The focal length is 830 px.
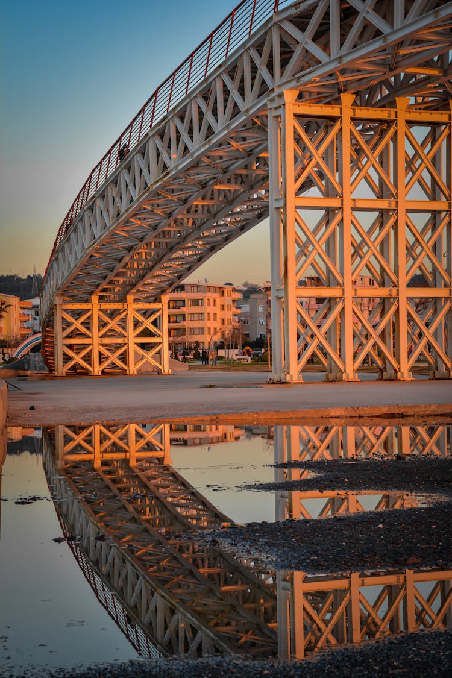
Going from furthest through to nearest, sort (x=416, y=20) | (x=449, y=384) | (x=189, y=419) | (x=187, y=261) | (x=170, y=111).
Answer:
(x=187, y=261), (x=170, y=111), (x=449, y=384), (x=416, y=20), (x=189, y=419)

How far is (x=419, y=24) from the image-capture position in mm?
18234

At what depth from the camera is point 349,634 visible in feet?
12.3

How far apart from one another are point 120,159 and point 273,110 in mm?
12419

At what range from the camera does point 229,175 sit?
98.4 feet

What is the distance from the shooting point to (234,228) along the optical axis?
37.5m

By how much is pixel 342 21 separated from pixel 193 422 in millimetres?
13996

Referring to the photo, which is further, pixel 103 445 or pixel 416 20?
pixel 416 20

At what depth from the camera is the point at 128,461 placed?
9852 mm

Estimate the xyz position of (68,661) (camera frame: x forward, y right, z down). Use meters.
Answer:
(3.49, -0.67, 1.36)

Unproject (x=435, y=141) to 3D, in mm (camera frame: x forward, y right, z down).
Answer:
(25828, 6550, -6183)

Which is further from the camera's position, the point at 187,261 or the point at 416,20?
the point at 187,261

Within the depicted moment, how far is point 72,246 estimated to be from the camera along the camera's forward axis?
4050 cm

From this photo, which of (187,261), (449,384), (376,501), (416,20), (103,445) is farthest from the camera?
(187,261)

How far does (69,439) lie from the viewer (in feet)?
41.1

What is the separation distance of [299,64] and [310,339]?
7.70 meters

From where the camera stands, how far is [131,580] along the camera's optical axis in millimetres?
4652

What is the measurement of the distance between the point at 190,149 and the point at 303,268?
307 inches

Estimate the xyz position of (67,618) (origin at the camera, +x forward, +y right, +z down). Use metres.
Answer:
(4.06, -0.78, 1.38)

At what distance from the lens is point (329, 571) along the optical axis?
15.6ft

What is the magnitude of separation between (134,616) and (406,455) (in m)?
6.21

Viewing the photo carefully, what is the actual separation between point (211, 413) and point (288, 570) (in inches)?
390

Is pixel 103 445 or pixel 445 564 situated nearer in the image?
pixel 445 564
